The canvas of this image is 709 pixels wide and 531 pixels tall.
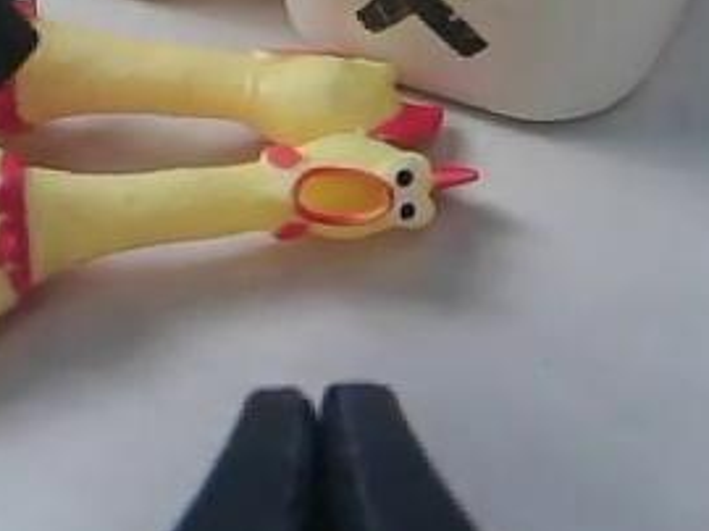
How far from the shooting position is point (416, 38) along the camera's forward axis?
1.606ft

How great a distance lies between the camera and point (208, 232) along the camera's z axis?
0.441 metres

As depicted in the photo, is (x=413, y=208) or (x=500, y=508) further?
(x=413, y=208)

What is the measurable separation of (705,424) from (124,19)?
29.8 centimetres

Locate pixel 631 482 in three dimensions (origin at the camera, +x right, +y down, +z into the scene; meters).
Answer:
(0.083, 0.064, 0.400)

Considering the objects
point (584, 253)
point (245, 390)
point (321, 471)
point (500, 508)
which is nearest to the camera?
point (321, 471)

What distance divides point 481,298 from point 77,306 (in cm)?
14.0

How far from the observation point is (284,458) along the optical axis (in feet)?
0.332

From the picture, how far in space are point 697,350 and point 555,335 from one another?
0.149 feet

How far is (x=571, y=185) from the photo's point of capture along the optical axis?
18.97 inches

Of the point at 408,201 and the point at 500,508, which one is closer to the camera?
the point at 500,508

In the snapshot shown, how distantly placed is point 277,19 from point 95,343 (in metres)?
0.181

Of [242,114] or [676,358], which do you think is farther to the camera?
[242,114]

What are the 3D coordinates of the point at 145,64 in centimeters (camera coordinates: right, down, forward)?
(-7.7, -7.4, 47.1)

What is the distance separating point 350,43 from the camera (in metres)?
0.510

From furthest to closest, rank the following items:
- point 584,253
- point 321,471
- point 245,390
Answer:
point 584,253 > point 245,390 > point 321,471

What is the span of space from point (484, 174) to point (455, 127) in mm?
28

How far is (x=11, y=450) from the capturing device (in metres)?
0.414

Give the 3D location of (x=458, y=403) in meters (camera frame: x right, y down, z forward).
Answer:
(0.033, 0.044, 0.420)

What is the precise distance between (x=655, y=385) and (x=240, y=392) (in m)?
0.133

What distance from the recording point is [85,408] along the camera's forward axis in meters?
0.423

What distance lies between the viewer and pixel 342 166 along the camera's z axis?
17.15 inches

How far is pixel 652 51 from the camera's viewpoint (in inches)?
19.79
